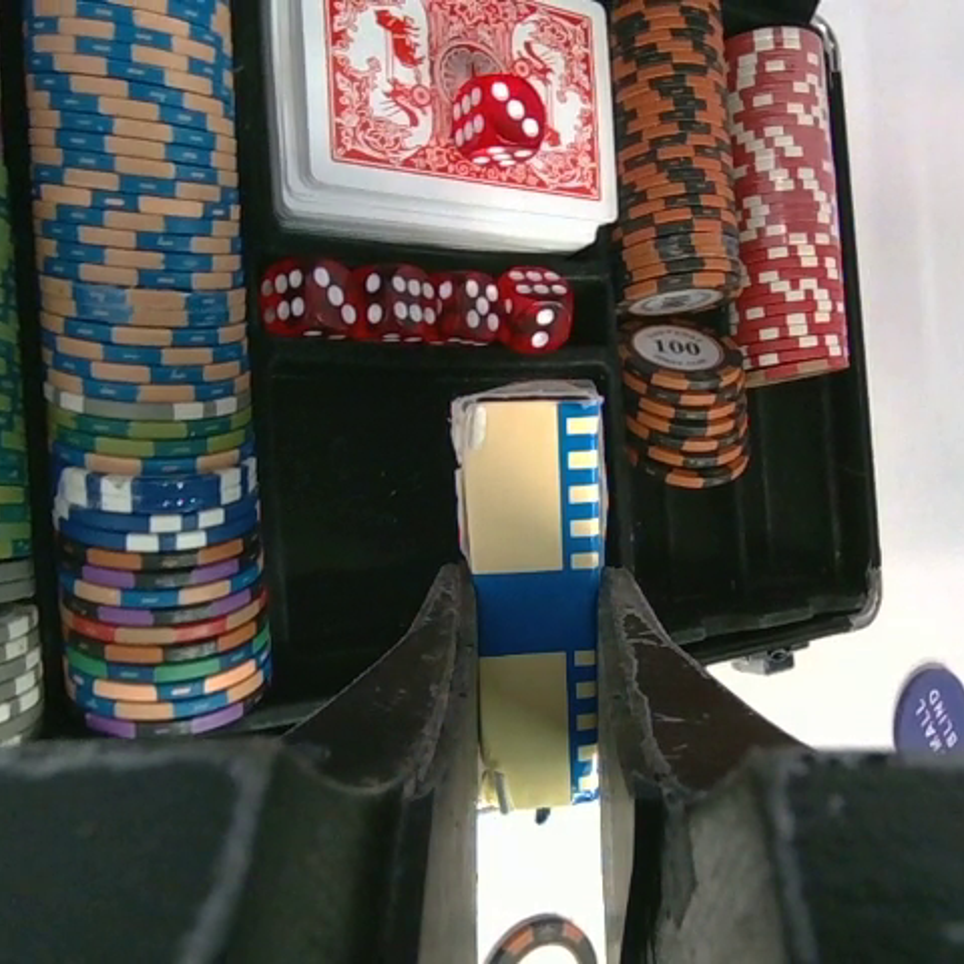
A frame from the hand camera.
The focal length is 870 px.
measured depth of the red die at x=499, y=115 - 206 mm
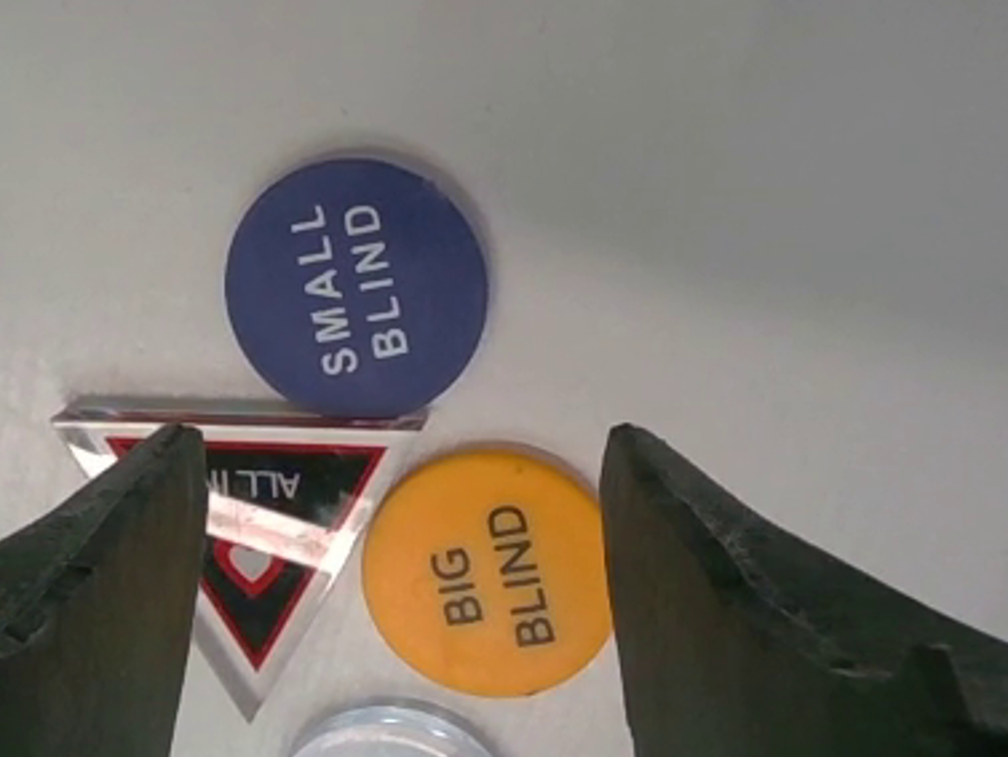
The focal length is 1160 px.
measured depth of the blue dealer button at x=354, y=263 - 205 mm
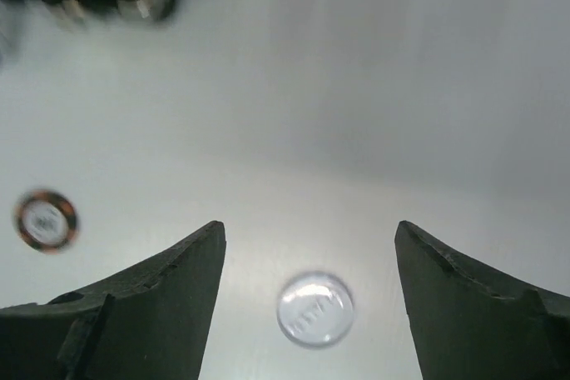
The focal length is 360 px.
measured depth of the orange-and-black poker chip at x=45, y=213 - 229 mm
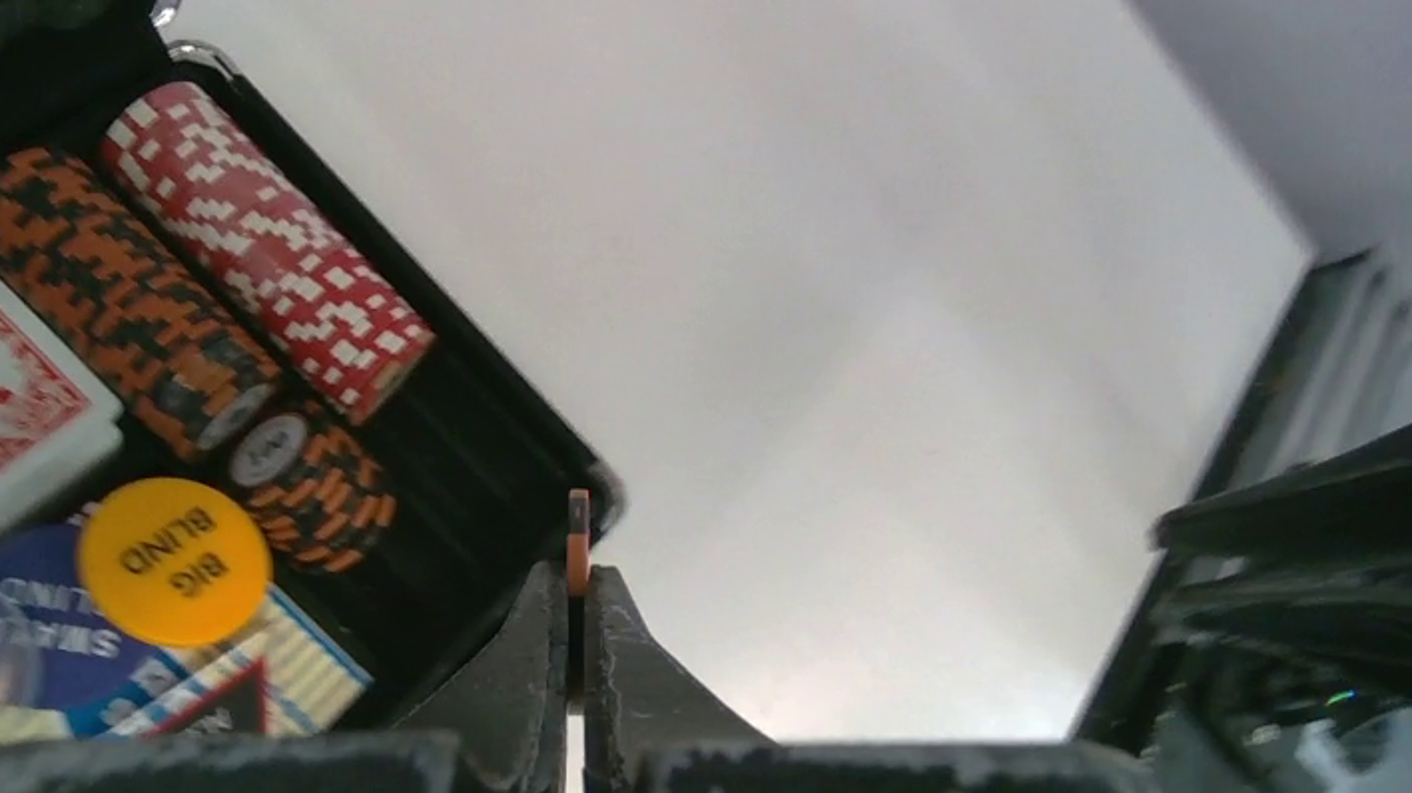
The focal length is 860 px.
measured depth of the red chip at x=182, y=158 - 247 mm
